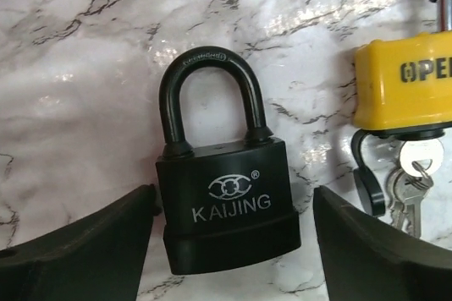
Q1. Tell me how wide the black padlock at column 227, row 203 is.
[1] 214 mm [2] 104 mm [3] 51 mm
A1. 3

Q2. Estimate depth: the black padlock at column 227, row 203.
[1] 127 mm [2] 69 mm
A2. 1

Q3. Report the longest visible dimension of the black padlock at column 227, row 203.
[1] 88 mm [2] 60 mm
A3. 1

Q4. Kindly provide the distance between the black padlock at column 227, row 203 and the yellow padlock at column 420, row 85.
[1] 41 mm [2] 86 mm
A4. 2

